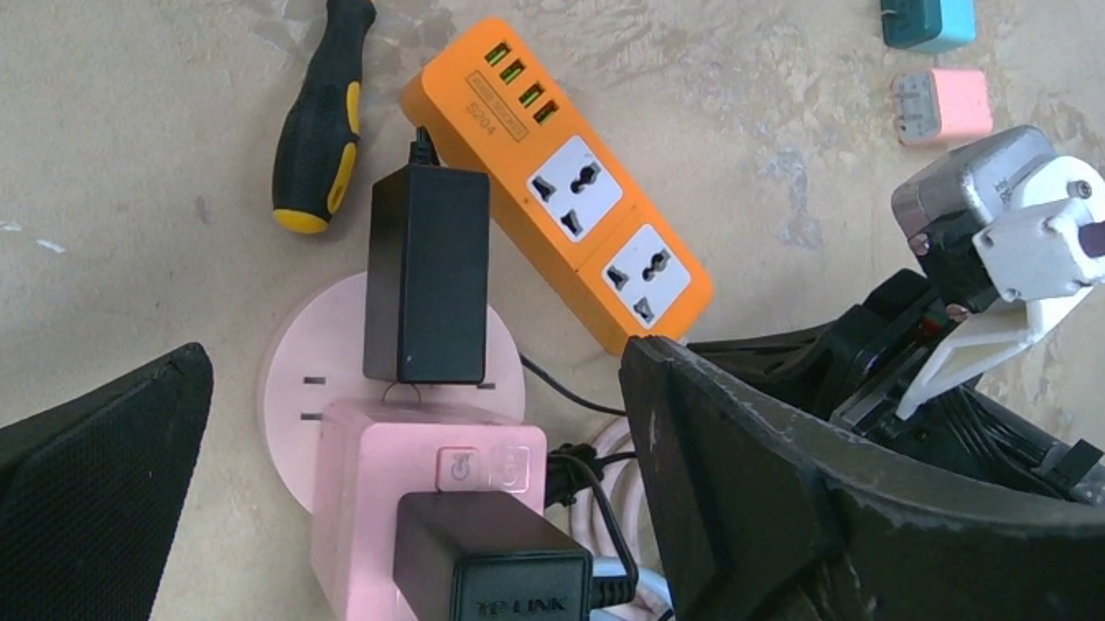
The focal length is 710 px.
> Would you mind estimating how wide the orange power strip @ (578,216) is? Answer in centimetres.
5.5 centimetres
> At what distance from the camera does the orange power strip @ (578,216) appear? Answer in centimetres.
29.4 centimetres
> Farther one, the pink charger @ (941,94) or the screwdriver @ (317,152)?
the pink charger
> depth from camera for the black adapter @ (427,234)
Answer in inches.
8.9 inches
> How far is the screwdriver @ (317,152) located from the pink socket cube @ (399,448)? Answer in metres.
0.114 metres
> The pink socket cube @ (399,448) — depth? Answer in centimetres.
20.1 centimetres
